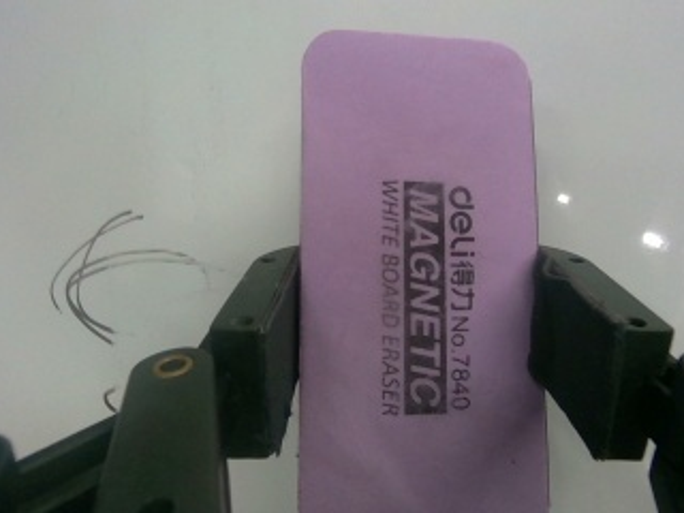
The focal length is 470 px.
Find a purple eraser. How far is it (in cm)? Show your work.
Position in the image: (424, 413)
Edges: (302, 272), (531, 272)
Span in the image = 531 - 302 = 229 px
Actual span ≈ 4.4 cm
Distance from the camera = focal length * actual span / span in the image = 470 * 4.4 / 229 = 9.0 cm
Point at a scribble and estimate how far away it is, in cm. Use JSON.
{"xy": [157, 255], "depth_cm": 15.2}
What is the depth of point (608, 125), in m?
0.12
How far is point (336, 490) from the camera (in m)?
0.08
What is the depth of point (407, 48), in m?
0.09
